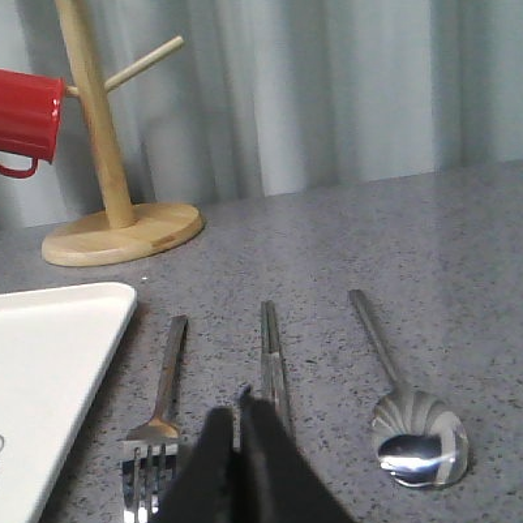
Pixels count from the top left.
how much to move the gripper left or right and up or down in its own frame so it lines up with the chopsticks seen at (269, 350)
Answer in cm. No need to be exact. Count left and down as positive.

[-2, 9]

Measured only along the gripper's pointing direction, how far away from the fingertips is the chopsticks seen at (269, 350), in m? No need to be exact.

0.22

